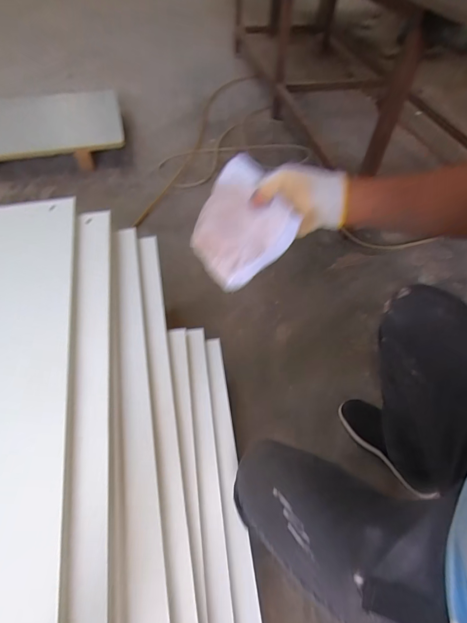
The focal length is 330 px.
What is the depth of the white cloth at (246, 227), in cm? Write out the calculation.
Opposite edges: (207, 273), (290, 207)
Actual size: about 15.3 cm
Size in pixels = sqrt((290 - 207)^2 + (273 - 207)^2) = 106 px
Distance from the camera = focal length * actual size / size in pixels = 330 * 15.3 / 106 = 47.6 cm
